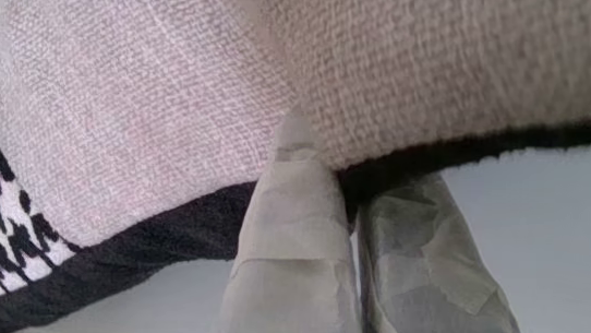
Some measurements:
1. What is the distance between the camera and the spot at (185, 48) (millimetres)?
134
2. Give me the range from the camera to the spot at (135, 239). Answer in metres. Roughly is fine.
0.17
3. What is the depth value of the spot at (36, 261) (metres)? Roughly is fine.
0.20
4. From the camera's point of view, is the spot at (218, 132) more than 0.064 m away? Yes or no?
Yes.
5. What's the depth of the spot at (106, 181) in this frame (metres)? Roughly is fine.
0.16
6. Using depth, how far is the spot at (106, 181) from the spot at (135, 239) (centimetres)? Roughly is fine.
2
